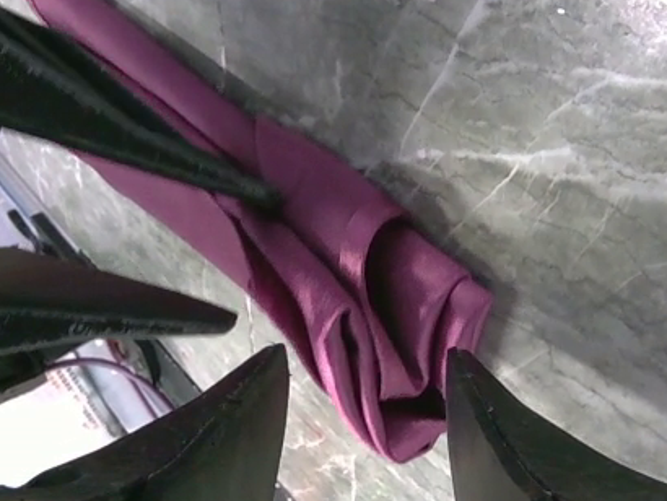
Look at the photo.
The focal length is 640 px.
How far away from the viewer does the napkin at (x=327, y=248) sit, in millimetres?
About 164 millimetres from the camera.
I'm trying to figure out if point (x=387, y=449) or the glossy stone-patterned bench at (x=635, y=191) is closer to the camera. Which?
The glossy stone-patterned bench at (x=635, y=191) sits closer.
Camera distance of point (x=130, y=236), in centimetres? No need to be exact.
The depth is 41 centimetres.
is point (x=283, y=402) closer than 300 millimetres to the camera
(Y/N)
Y
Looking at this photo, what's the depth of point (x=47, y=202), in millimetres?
Its depth is about 578 millimetres.
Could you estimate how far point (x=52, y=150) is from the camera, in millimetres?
Point (x=52, y=150) sits about 464 millimetres away.
